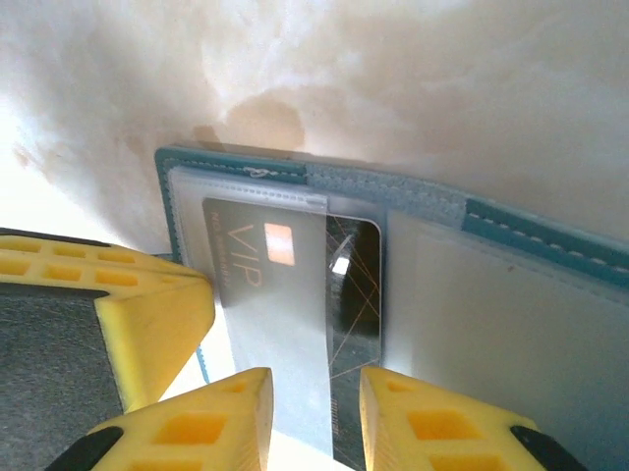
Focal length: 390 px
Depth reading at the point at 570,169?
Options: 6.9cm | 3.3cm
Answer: 6.9cm
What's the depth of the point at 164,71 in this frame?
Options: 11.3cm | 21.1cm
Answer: 11.3cm
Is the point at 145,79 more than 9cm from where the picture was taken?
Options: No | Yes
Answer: Yes
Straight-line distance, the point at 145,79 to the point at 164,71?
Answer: 1.0cm
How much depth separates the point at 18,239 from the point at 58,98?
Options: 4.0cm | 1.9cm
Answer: 4.0cm
